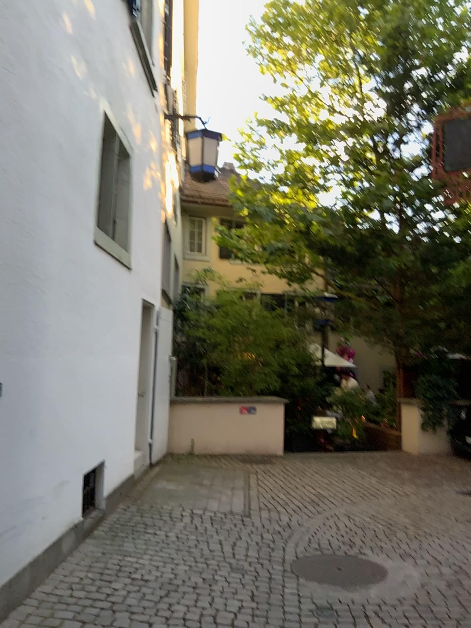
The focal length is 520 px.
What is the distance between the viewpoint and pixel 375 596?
3602mm

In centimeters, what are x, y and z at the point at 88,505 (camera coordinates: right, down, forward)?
(-114, 154, 407)

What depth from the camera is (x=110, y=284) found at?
15.3ft

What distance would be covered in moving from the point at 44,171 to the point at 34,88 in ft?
1.47

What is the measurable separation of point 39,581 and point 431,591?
104 inches

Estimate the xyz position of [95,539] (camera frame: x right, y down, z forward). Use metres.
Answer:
(-1.07, 1.79, 4.03)

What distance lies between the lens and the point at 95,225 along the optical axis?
13.8 ft

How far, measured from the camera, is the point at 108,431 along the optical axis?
15.1 feet

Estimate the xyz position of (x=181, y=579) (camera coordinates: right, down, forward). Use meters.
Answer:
(-0.37, 1.88, 3.62)

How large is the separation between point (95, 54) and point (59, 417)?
2.71m

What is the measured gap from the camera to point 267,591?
3623mm

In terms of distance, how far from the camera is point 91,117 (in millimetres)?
3926

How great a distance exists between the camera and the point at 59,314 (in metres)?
3.37

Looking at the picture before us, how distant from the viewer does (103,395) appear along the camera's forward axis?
445cm

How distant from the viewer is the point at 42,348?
3105mm

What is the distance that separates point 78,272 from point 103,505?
2059 millimetres

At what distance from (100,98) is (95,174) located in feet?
2.06
